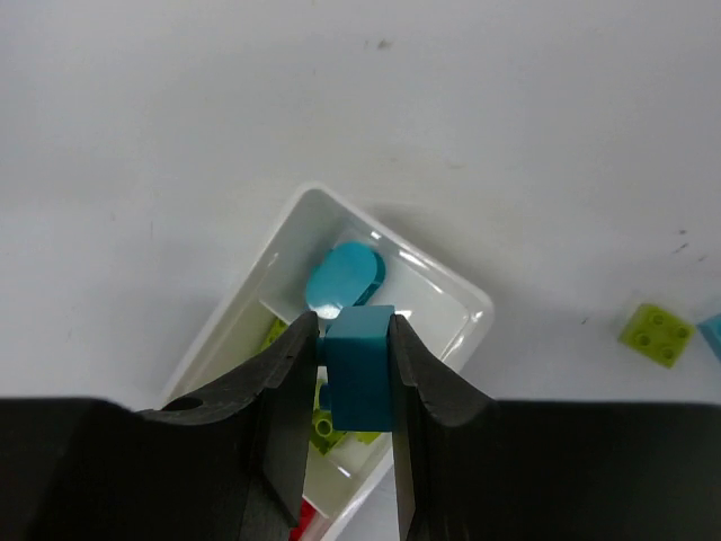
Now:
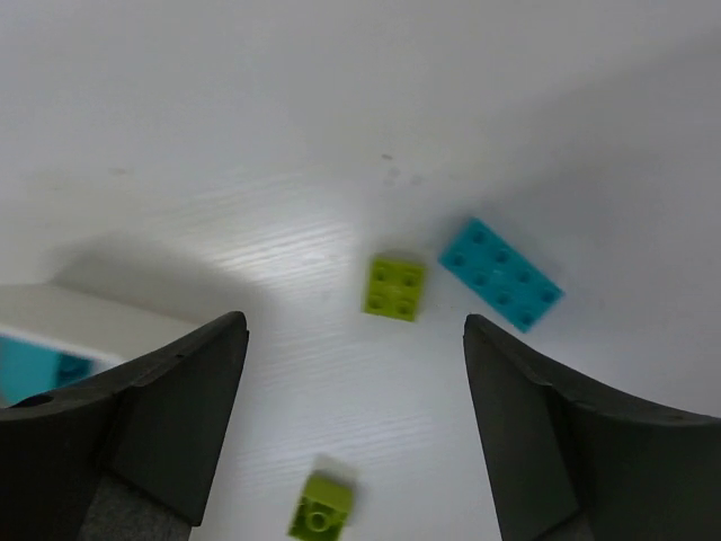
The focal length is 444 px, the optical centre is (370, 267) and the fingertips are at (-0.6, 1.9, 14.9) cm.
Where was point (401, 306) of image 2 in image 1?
[669, 351]
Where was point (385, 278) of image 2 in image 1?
[660, 323]
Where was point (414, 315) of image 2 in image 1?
[673, 362]
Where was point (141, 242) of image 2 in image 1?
[444, 222]
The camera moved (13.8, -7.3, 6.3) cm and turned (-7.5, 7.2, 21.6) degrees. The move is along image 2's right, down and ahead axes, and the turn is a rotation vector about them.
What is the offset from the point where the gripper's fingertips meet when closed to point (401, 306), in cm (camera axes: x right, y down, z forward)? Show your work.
In image 1: (669, 351)
Lens distortion: small
Without the rotation = (669, 351) rotated by (7.5, -7.2, -21.6) degrees = (593, 192)
Disparity in x = 593 - 401 = 192 px
Pixels from centre = 593 - 370 = 223 px
Depth = (focal length * move right - pixels from centre * move ahead) / disparity = (444 * 13.8 - 223 * 6.3) / 192 = (6127.2 - 1404.9) / 192 = 4722.3 / 192 = 24.6 cm
Right of the camera = (x - centre x) * depth / focal length = (401 - 370) * 24.6 / 444 = 1.7 cm
Down from the camera = (y - centre y) * depth / focal length = (306 - 267) * 24.6 / 444 = 2.2 cm
From the fingertips = (right, down, depth) - fingertips = (1.7, 2.2, 24.6) - (-0.6, 1.9, 14.9) = (2.3, 0.3, 9.7) cm
Between the fingers? no
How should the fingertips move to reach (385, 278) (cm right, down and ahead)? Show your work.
In image 1: (660, 323)
Lens distortion: small
Without the rotation = (660, 323) rotated by (7.5, -7.2, -21.6) degrees = (579, 170)
Disparity in x = 579 - 385 = 194 px
Pixels from centre = 579 - 370 = 209 px
Depth = (focal length * move right - pixels from centre * move ahead) / disparity = (444 * 13.8 - 209 * 6.3) / 194 = (6127.2 - 1316.7) / 194 = 4810.5 / 194 = 24.8 cm
Right of the camera = (x - centre x) * depth / focal length = (385 - 370) * 24.8 / 444 = 0.8 cm
Down from the camera = (y - centre y) * depth / focal length = (278 - 267) * 24.8 / 444 = 0.6 cm
From the fingertips = (right, down, depth) - fingertips = (0.8, 0.6, 24.8) - (-0.6, 1.9, 14.9) = (1.4, -1.3, 9.9) cm
Between the fingers? no
